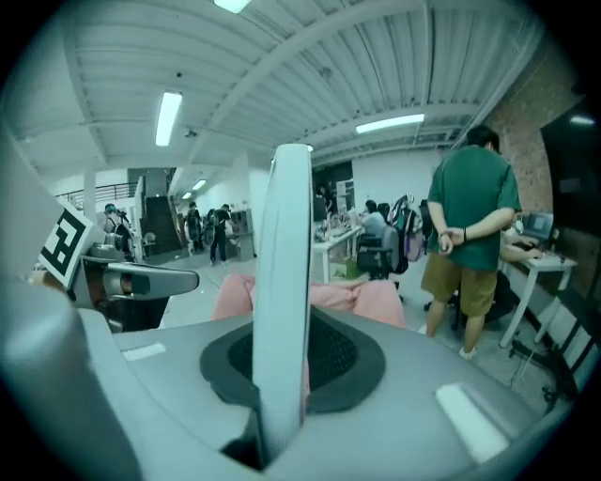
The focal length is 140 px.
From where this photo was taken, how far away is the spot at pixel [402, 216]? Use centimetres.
~118.9 centimetres.
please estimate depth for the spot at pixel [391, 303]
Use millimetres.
~331 millimetres.
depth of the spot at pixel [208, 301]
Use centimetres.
~179.9 centimetres.
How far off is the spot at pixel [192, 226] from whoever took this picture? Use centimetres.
~339.3 centimetres.
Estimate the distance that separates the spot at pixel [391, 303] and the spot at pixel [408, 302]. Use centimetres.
~160.7 centimetres.
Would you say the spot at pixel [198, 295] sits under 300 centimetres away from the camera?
Yes.
